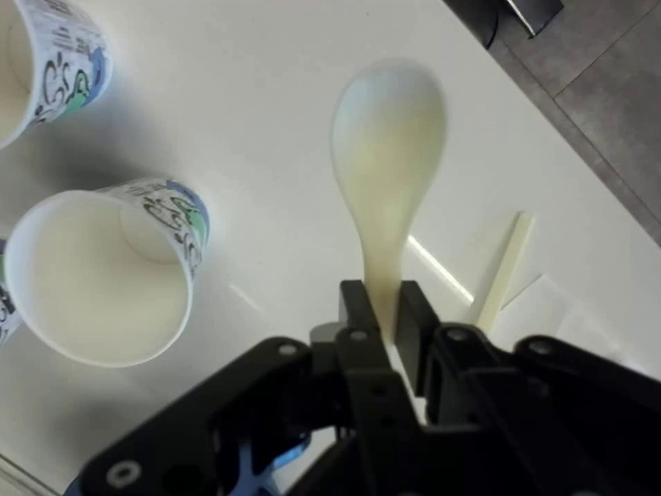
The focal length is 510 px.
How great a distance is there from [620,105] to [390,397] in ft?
4.066

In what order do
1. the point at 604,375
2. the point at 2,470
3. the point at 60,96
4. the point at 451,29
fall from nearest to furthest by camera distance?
the point at 604,375 → the point at 60,96 → the point at 451,29 → the point at 2,470

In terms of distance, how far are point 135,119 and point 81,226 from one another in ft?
0.284

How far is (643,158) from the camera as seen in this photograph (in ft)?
3.830

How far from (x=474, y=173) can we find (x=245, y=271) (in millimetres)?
165

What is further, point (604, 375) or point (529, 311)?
point (529, 311)

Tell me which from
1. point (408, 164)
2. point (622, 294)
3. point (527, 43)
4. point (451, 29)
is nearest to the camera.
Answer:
point (408, 164)

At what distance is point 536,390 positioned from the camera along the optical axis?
0.104 m

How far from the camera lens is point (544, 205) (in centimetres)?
33.5

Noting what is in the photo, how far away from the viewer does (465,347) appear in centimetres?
12.5

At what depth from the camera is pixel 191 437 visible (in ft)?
0.293

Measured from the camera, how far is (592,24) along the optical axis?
107.4 centimetres

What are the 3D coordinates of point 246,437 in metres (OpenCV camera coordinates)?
(-0.017, 0.039, 0.102)

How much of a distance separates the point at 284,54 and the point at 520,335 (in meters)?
0.248

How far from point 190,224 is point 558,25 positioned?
41.85 inches

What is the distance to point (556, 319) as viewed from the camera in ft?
1.191

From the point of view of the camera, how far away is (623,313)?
36.2 cm

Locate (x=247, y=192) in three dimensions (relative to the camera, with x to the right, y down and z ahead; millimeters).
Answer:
(-55, -37, 331)

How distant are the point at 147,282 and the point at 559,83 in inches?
41.74

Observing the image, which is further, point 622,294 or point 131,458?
point 622,294

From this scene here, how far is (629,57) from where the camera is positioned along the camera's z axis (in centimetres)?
109.7

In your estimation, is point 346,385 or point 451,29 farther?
point 451,29

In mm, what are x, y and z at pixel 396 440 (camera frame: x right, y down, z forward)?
(11, 32, 84)
